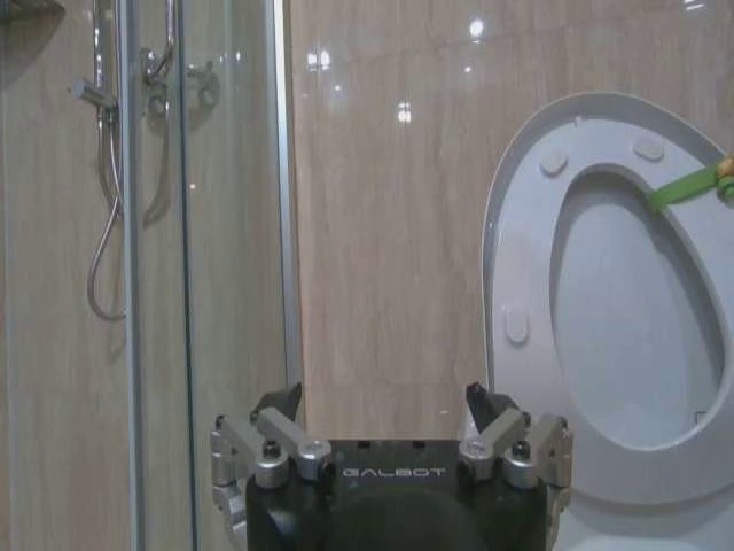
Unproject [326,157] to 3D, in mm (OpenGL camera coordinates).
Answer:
(-114, 234, -959)

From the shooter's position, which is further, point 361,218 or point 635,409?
point 361,218

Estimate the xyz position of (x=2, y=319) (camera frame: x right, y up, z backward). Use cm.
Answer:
(-105.0, -8.9, -105.6)

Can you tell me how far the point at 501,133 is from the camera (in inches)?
34.24

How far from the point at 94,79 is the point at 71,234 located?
0.324m

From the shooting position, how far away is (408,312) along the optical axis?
88.3cm

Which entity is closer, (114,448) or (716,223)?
(716,223)

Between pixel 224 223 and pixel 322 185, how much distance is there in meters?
0.330

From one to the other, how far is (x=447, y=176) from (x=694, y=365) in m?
0.539

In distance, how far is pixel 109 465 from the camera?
96.8 cm

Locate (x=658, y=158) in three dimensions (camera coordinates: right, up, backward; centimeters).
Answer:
(42.4, 13.2, -53.8)

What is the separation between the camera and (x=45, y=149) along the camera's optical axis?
1.056 meters

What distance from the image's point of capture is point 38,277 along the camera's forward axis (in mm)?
1041

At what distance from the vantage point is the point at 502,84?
877mm

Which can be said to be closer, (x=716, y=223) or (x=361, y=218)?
(x=716, y=223)

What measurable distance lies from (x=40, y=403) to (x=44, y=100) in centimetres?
64.7

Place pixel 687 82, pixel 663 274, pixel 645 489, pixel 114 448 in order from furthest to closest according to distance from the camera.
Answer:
1. pixel 114 448
2. pixel 687 82
3. pixel 663 274
4. pixel 645 489

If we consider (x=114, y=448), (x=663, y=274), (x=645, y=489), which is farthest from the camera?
(x=114, y=448)

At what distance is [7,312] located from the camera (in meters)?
1.056

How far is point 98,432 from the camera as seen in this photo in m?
0.981

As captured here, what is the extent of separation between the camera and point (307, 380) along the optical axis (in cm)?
92.3

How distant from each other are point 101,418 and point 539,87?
1274mm

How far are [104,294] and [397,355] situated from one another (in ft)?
2.575
